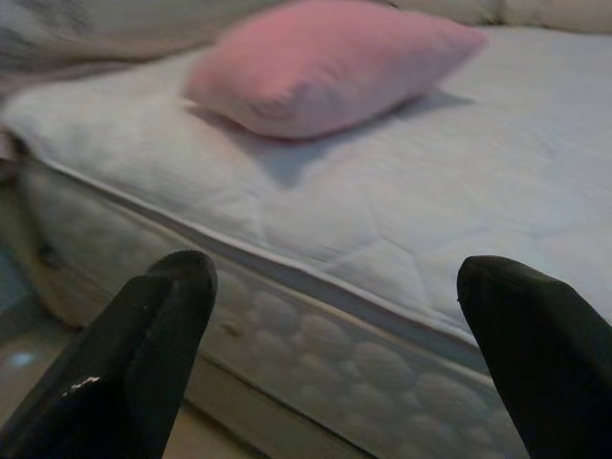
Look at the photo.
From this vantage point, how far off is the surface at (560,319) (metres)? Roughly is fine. 0.07 m
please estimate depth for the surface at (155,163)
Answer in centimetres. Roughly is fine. 48 cm
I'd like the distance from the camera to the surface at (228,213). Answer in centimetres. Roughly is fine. 41 cm
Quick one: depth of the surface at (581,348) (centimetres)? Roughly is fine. 6 cm
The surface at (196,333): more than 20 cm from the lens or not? nope
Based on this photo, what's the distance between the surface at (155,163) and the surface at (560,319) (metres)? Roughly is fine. 0.48 m
